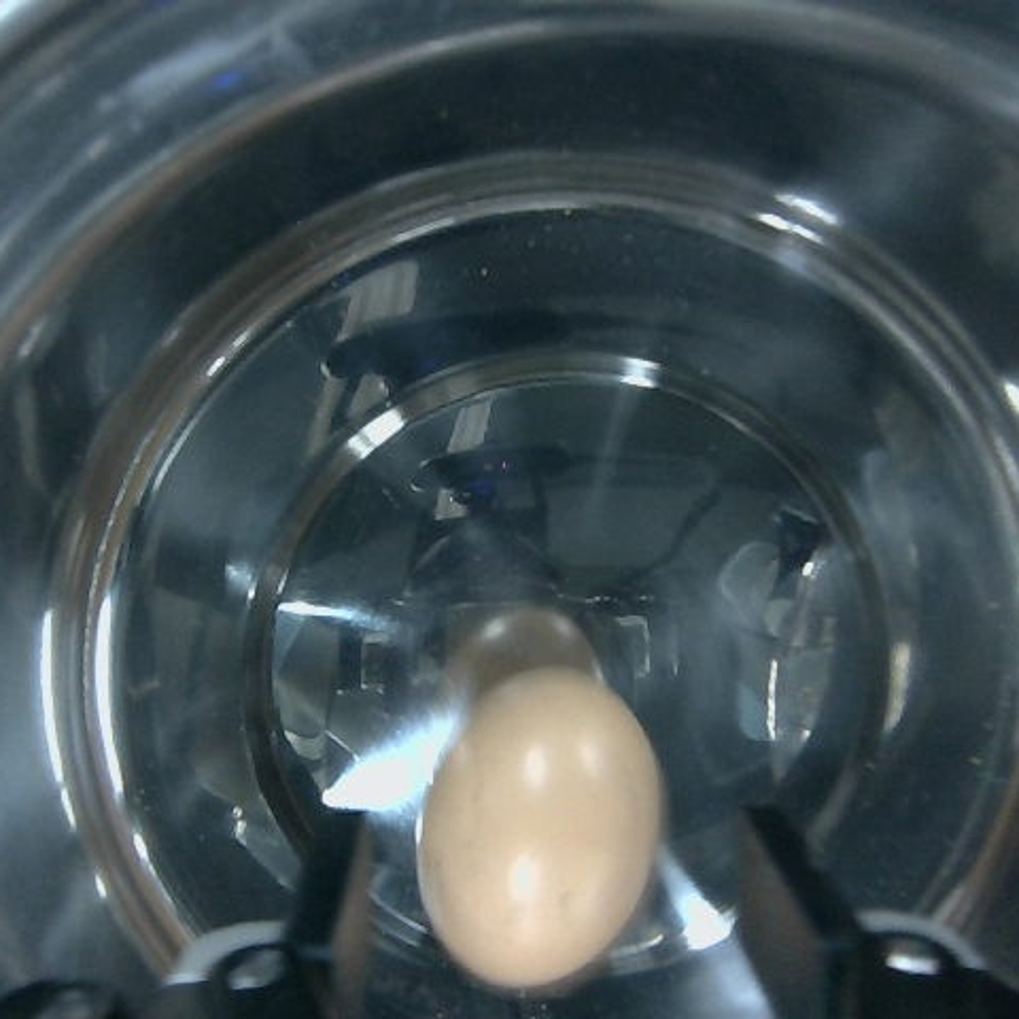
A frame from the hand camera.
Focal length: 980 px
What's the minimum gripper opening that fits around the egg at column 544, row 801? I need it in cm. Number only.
4.0

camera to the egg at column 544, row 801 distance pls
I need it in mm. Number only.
153

